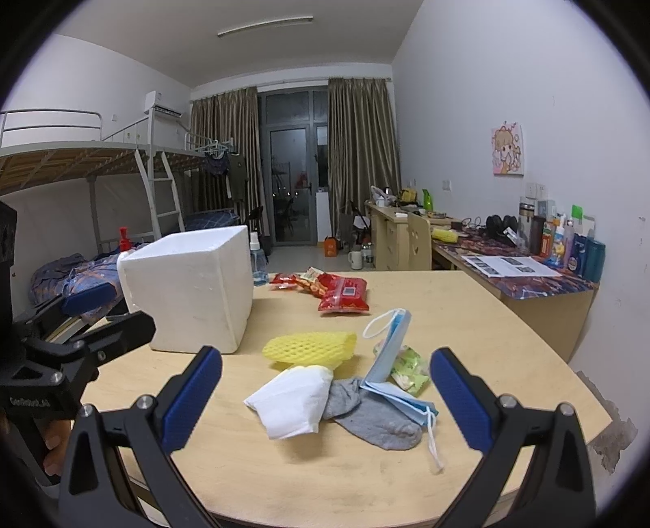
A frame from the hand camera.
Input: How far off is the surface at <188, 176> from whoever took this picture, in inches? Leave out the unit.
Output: 137.1
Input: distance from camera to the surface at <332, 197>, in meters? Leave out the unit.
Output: 3.602
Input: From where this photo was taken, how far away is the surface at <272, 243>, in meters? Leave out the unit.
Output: 3.871
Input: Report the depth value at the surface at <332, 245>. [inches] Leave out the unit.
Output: 133.2
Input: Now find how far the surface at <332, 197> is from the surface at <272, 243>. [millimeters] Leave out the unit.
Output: 1178
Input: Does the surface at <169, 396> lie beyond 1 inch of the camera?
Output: Yes
